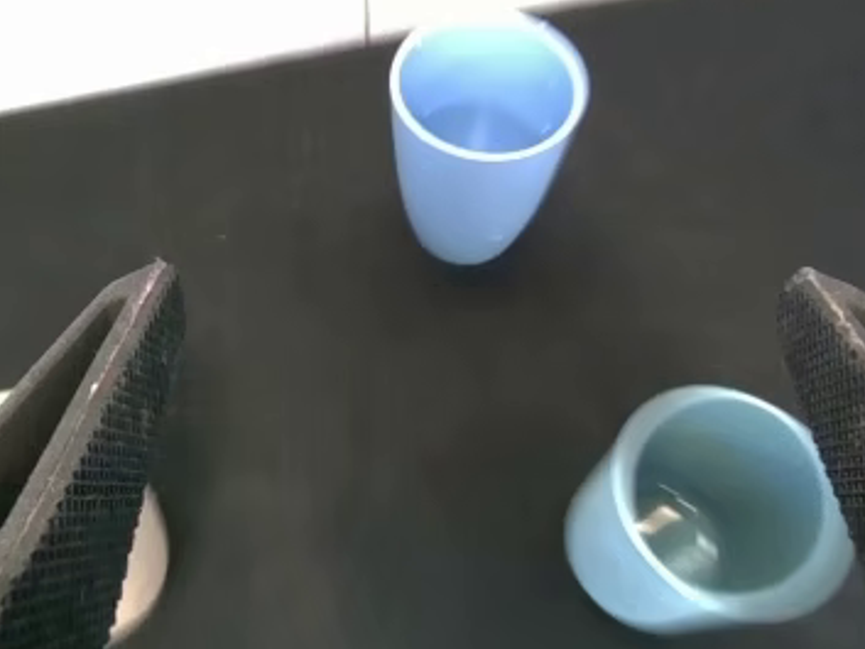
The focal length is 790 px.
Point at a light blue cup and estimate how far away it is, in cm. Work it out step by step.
Position in the image: (488, 82)
Edge pixels: (479, 22), (507, 243)
Size in the image = √((507 - 479)² + (243 - 22)²) = 223 px
Physical size ≈ 9.6 cm
Depth = focal length × physical size / size in the image = 790 × 9.6 / 223 = 34.0 cm
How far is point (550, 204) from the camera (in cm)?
40.6
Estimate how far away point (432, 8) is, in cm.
47.8
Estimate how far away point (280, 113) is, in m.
0.428
